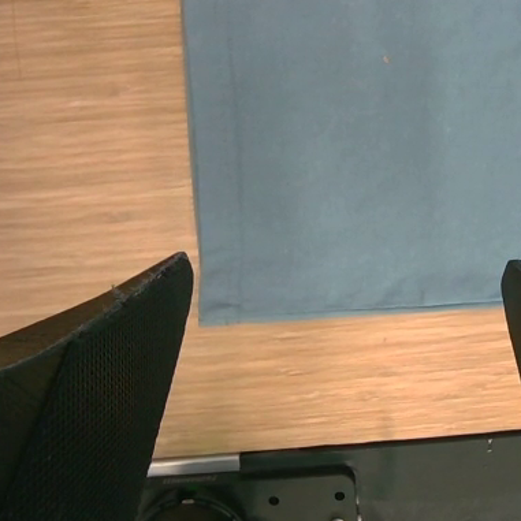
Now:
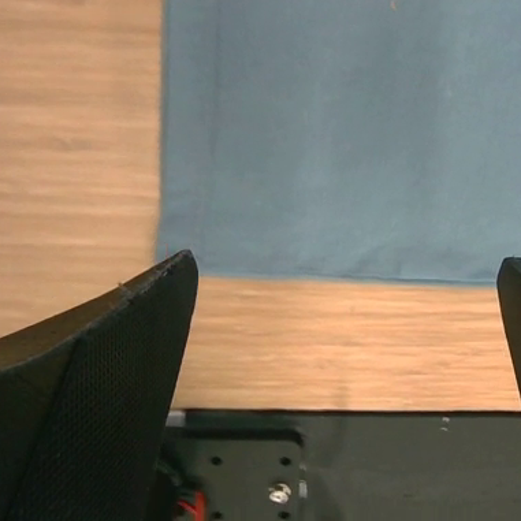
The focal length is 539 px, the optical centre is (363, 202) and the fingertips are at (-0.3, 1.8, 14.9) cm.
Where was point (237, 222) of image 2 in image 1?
[269, 269]
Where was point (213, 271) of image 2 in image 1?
[253, 317]
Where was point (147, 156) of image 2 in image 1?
[184, 219]
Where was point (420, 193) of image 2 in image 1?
[433, 224]
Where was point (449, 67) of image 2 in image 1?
[444, 106]
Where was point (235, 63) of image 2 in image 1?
[253, 128]
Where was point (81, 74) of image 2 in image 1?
[121, 155]
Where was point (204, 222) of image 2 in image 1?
[239, 273]
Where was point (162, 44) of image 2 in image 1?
[188, 120]
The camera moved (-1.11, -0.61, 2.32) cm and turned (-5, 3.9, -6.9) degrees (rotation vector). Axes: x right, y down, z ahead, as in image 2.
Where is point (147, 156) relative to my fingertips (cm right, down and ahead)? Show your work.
Same point in image 1: (184, 219)
Lens distortion: small
With the camera's turn undone = (184, 219) rotated by (5, -3.9, 6.9) degrees = (144, 147)
Shift in y = 147 - 156 = -9 px, too small to triangulate
Estimated depth ≈ 26.7 cm
Right of the camera = (x - centre x) · depth / focal length = (147 - 363) · 26.7 / 539 = -10.7 cm
Down from the camera = (y - centre y) · depth / focal length = (156 - 202) · 26.7 / 539 = -2.3 cm
From the fingertips = (right, down, depth) - fingertips = (-10.7, -2.3, 26.7) - (-0.3, 1.8, 14.9) = (-10.4, -4.1, 11.8) cm
Would the fingertips close on that exact spot? no
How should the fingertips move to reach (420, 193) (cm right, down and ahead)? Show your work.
Same point in image 1: (433, 224)
Lens distortion: small
With the camera's turn undone = (433, 224) rotated by (5, -3.9, 6.9) degrees = (396, 183)
Shift in x = 396 - 420 = -24 px
Pixels from centre = 396 - 363 = 33 px
Depth = (focal length · move right - pixels from centre · move ahead) / shift = (539 · (-1.11) - 33 · 2.32) / (-24) = (-598.29 - 76.56) / (-24) = -674.85 / (-24) = 28.1 cm
Right of the camera = (x - centre x) · depth / focal length = (420 - 363) · 28.1 / 539 = 3.0 cm
Down from the camera = (y - centre y) · depth / focal length = (193 - 202) · 28.1 / 539 = -0.5 cm
From the fingertips = (right, down, depth) - fingertips = (3.0, -0.5, 28.1) - (-0.3, 1.8, 14.9) = (3.3, -2.3, 13.2) cm
Would the fingertips close on that exact spot? no
